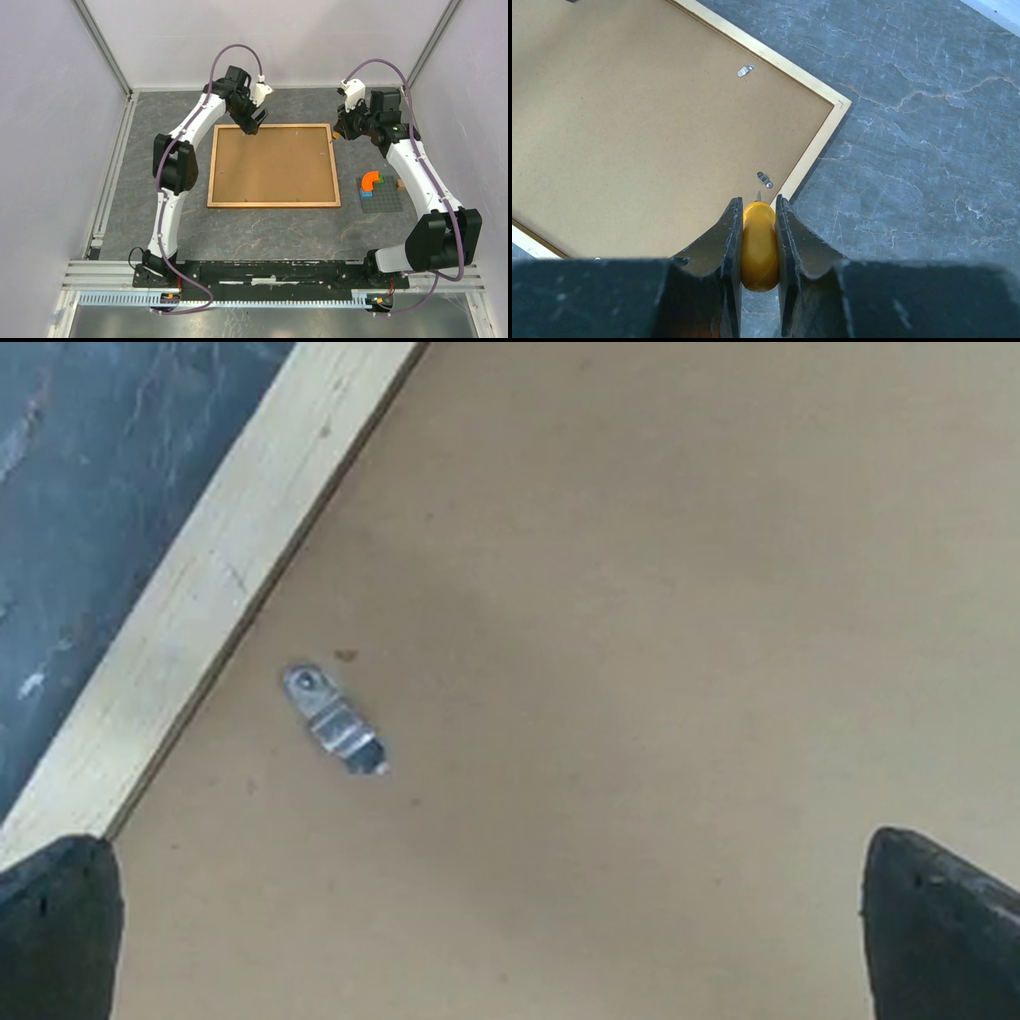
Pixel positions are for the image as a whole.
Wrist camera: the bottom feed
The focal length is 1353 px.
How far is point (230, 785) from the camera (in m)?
0.231
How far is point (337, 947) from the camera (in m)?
0.238
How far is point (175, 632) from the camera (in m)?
0.214
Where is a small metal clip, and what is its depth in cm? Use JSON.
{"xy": [335, 714], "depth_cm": 22.6}
